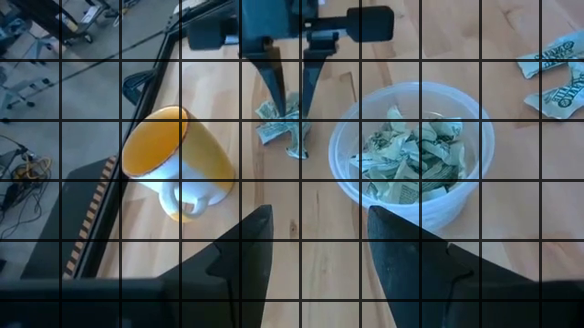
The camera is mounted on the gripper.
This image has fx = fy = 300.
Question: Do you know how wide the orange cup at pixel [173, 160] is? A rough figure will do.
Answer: It's about 8 cm across.

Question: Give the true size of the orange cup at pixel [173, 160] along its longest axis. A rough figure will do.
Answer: Probably 12 cm.

